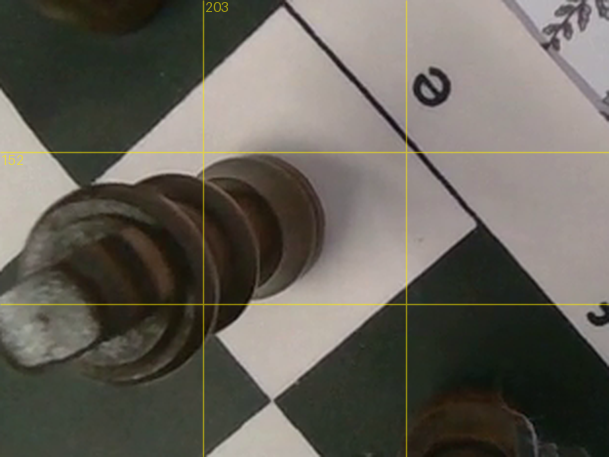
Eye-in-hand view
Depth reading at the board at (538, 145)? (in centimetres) About 10.3 cm.
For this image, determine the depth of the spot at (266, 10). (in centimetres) Somewhere near 11.0 cm.
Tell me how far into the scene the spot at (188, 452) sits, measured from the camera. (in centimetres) Looks like 11.9 cm.
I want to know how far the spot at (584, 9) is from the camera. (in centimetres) It's roughly 10.1 cm from the lens.
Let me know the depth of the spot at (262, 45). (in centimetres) Its depth is about 11.0 cm.
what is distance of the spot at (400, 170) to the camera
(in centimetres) Around 10.8 cm.
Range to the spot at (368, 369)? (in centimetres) I'd say 11.1 cm.
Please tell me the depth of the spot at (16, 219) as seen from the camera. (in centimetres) It's roughly 12.1 cm from the lens.
